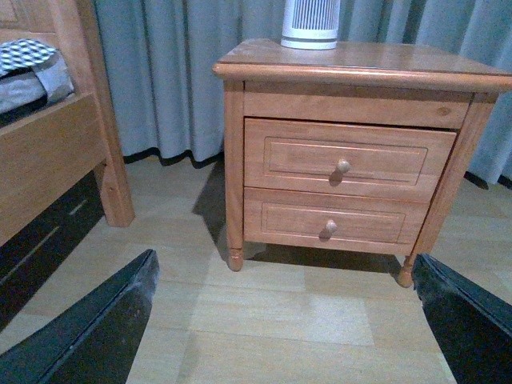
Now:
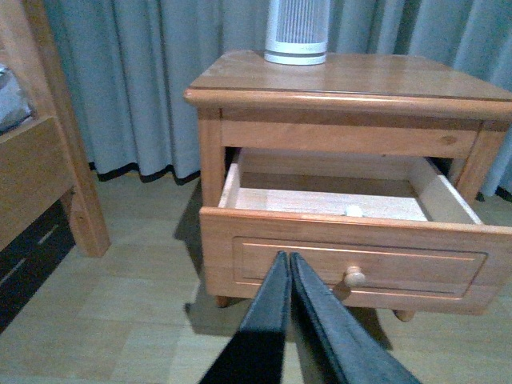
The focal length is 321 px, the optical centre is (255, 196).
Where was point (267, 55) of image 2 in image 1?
[283, 41]
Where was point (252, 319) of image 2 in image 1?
on the gripper
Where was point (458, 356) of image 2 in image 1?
hidden
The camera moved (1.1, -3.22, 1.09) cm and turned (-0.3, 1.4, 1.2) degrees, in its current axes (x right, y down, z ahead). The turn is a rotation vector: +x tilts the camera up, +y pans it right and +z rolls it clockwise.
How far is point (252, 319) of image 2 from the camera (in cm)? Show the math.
In image 1: it moves with the camera, so can't triangulate
Estimated depth ≈ 6.9 cm
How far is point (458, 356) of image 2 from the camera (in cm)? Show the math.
In image 1: hidden, so can't triangulate
Estimated depth ≈ 63.7 cm
